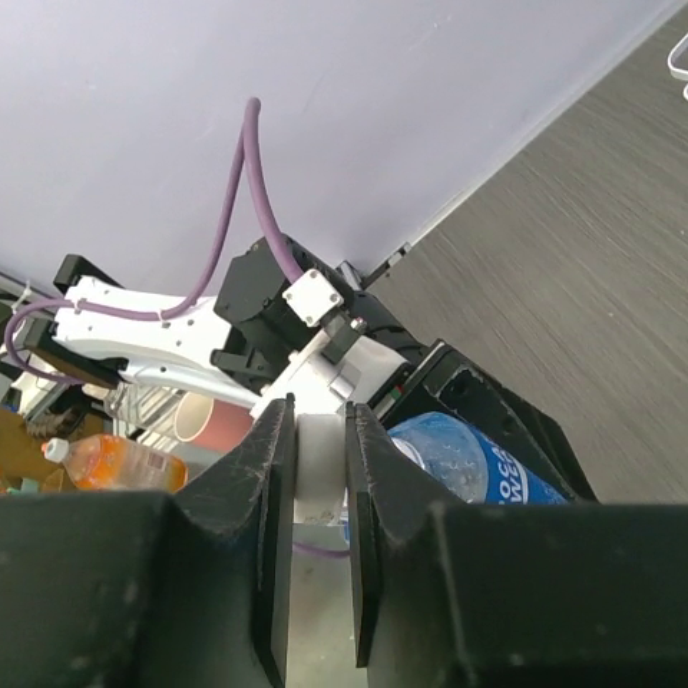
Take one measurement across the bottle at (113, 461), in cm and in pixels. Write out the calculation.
Real size ≈ 18.5 cm
Opposite edges: (50, 461), (182, 463)
Size in the image = √((182 − 50)² + (463 − 461)²) = 132 px
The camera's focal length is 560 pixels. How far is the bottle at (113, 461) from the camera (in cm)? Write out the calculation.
Depth = focal length × real size ÷ size in the image = 560 × 18.5 ÷ 132 = 78.5 cm
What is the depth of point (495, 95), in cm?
73.2
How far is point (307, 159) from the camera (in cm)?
72.1
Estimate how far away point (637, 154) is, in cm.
60.4
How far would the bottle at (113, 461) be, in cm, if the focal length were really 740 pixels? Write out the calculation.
Depth = focal length × real size ÷ size in the image = 740 × 18.5 ÷ 132 = 103.7 cm
